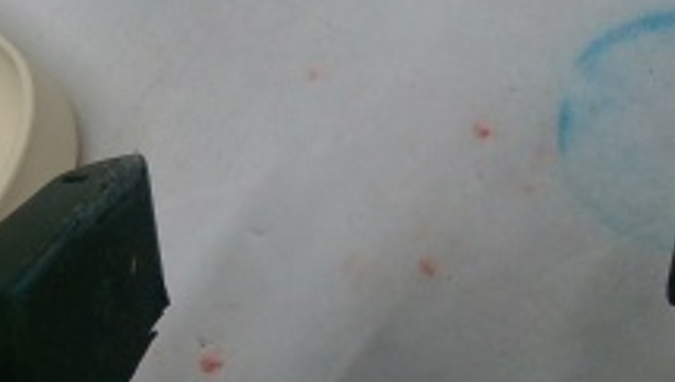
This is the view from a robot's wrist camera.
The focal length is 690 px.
distance from camera to pixel column 635, row 156: 4.7 inches
distance from camera to pixel column 222, row 96: 6.3 inches
distance from camera to pixel column 638, row 89: 4.9 inches
